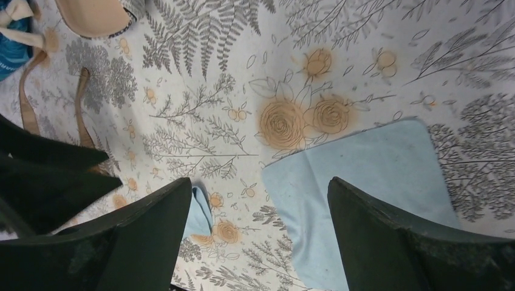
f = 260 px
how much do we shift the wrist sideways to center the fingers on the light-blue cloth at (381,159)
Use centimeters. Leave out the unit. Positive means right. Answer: 8.7
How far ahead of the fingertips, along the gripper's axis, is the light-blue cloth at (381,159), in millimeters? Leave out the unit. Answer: 32
